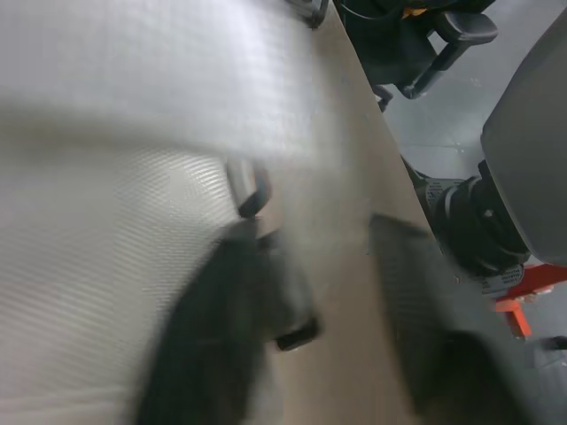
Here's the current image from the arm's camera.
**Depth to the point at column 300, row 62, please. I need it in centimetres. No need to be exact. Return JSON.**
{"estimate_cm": 24}

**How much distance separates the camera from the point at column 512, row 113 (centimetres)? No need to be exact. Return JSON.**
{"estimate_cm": 26}

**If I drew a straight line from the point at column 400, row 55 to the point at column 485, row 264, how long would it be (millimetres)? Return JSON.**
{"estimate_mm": 743}

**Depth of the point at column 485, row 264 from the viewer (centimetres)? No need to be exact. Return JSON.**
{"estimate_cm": 32}

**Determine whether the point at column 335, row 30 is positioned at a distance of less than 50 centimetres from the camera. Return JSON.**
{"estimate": true}

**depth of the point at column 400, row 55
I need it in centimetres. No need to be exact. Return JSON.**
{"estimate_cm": 90}

